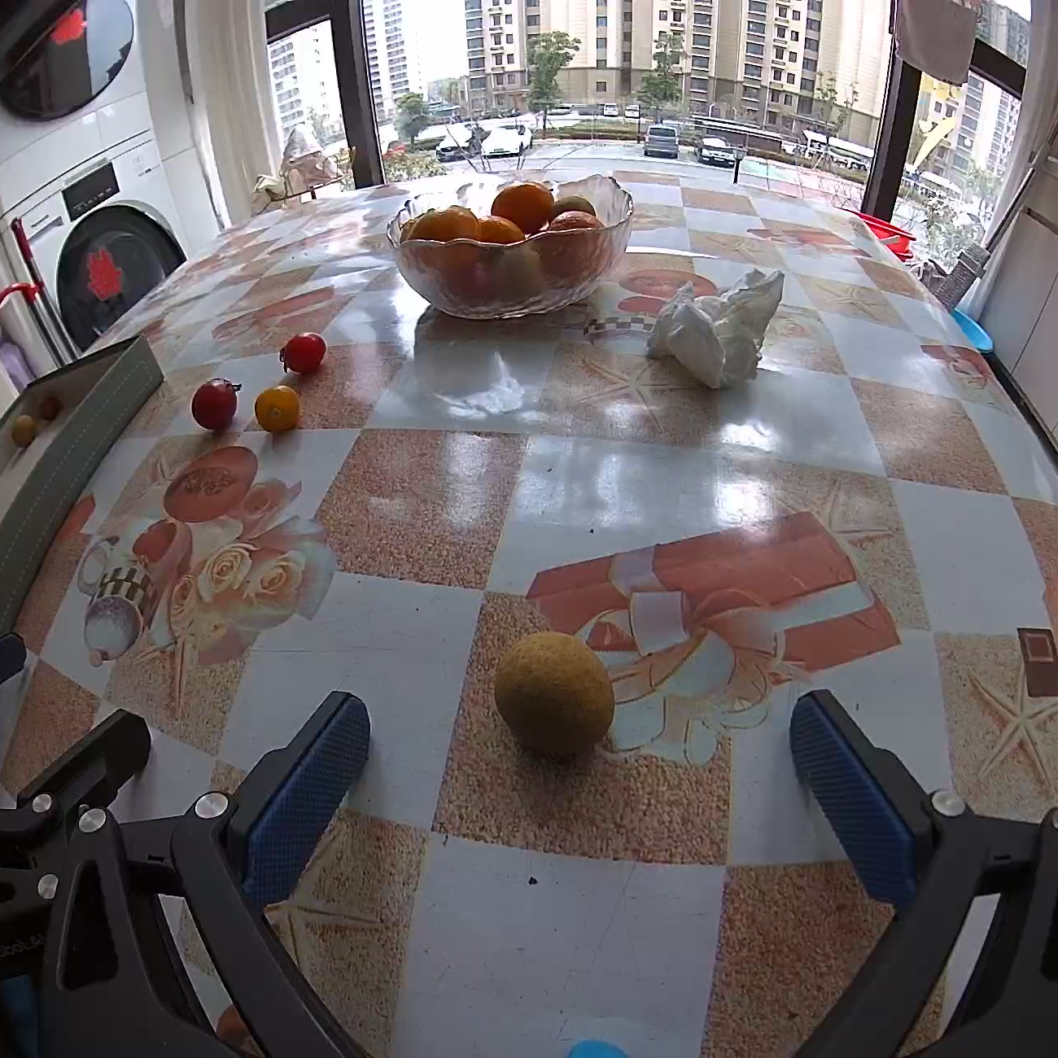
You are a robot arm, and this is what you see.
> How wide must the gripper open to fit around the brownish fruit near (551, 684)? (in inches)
It measures about 0.9 inches.
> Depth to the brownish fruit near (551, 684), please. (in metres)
It's roughly 0.095 metres from the lens.
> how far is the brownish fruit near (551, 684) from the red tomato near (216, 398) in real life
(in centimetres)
19.4 centimetres
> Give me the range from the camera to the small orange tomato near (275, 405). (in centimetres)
That's 16.6 centimetres.
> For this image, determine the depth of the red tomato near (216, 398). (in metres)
Its depth is about 0.170 metres.
